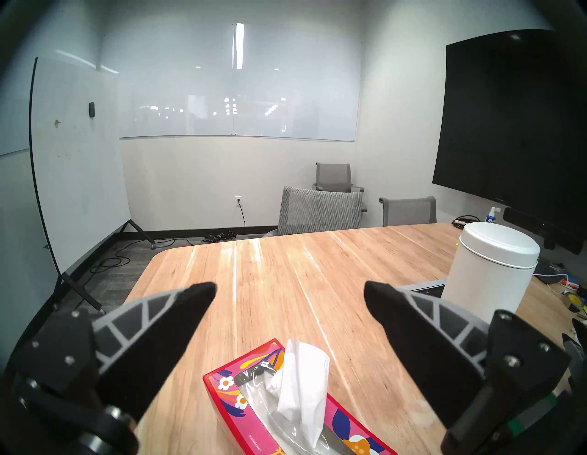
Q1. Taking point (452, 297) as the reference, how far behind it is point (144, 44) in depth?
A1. roughly 4.9 feet

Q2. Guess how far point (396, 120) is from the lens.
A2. roughly 6.6 feet

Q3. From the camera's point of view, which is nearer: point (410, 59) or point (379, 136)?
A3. point (410, 59)

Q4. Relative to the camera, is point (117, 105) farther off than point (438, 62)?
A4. yep

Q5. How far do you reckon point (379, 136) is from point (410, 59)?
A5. roughly 2.6 feet

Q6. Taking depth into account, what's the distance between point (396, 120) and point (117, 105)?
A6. roughly 9.1 feet

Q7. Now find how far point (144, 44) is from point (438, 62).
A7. roughly 9.4 feet

